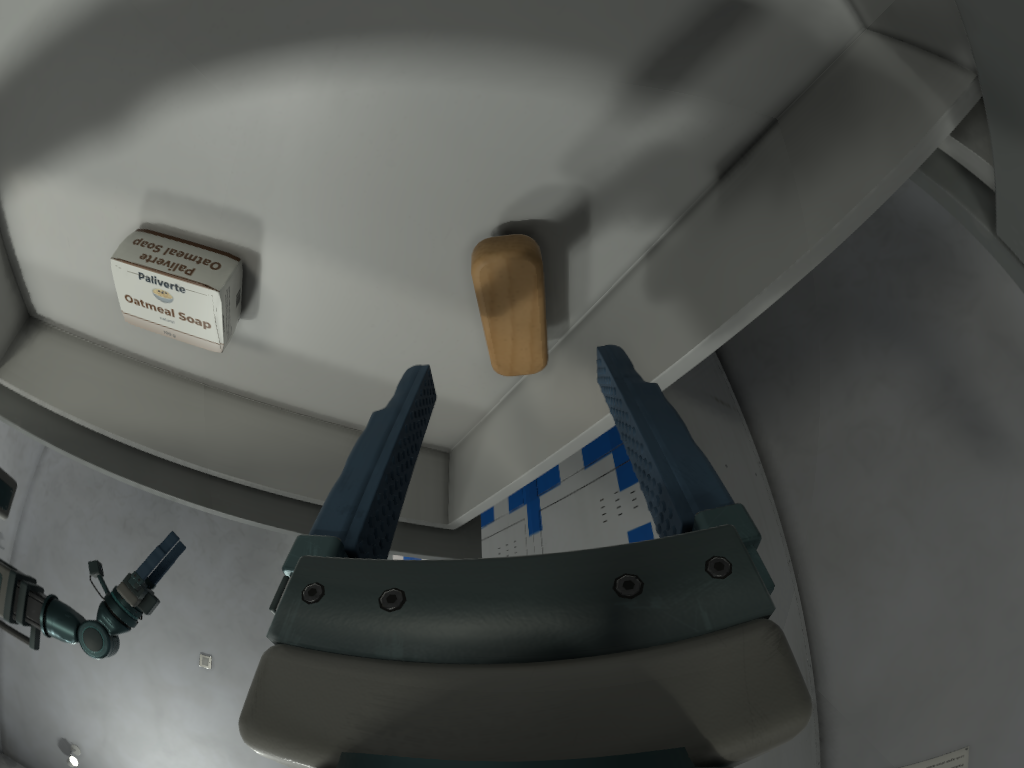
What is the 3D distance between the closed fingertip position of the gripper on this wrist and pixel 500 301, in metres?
0.05

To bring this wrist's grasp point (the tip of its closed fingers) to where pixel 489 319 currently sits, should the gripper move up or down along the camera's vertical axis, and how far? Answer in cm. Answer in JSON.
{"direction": "up", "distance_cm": 3.0}

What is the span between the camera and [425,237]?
7.96 inches

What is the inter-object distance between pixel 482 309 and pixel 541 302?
0.03 meters

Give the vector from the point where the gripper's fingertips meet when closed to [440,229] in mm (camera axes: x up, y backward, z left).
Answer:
(79, -31, 40)

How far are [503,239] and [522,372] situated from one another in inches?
3.56

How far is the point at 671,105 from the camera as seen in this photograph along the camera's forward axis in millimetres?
144

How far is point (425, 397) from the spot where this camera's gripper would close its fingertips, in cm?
4.0

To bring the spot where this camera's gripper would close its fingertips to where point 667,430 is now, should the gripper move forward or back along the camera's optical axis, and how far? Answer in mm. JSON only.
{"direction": "back", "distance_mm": 66}

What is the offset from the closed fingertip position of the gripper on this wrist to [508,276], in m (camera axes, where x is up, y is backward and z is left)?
(0.048, -0.019, 0.003)

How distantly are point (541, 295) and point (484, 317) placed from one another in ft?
0.11

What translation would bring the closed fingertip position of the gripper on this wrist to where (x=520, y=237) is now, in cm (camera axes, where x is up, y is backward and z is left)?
(6.7, -1.7, -0.3)

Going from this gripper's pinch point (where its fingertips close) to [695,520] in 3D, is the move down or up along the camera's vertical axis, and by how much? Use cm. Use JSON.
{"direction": "down", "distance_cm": 3.4}

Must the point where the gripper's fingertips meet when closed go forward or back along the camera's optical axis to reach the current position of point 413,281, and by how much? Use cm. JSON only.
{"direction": "forward", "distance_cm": 5.8}

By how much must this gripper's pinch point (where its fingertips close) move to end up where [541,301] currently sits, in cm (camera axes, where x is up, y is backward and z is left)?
(3.8, -3.4, -1.4)

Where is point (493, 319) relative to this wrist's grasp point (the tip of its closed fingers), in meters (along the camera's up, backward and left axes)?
(0.030, -0.042, 0.011)

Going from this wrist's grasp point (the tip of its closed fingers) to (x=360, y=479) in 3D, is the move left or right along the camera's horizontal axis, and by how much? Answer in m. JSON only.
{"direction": "left", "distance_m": 0.042}

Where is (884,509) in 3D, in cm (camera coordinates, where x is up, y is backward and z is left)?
(-24.0, -48.0, -71.2)

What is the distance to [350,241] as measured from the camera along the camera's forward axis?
7.82 inches

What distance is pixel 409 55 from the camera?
0.404 ft
